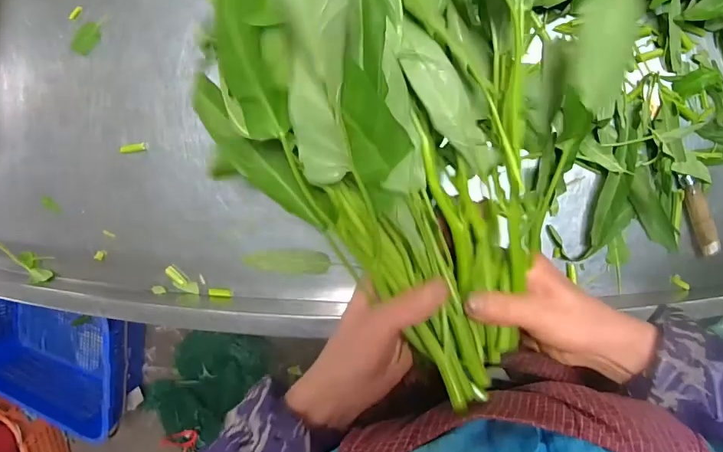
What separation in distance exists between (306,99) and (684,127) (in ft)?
1.38

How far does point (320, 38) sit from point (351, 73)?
0.04 m

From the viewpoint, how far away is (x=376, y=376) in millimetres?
293

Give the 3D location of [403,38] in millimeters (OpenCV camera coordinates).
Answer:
(23, -101, 241)

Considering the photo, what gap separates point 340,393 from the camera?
0.957 feet

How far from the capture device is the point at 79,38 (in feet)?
1.38

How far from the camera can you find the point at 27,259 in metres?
0.45

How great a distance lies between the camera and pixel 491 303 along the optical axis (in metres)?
0.28

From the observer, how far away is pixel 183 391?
1.24 meters

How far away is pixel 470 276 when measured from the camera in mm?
288

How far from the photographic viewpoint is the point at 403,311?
27.7cm

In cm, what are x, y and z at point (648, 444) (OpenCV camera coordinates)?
(15.8, 12.3, 20.6)

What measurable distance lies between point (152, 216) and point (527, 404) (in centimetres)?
37.7

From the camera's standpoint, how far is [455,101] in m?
0.24

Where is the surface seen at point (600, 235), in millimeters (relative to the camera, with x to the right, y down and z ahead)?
(229, 13, 414)

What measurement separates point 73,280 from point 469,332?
16.47 inches
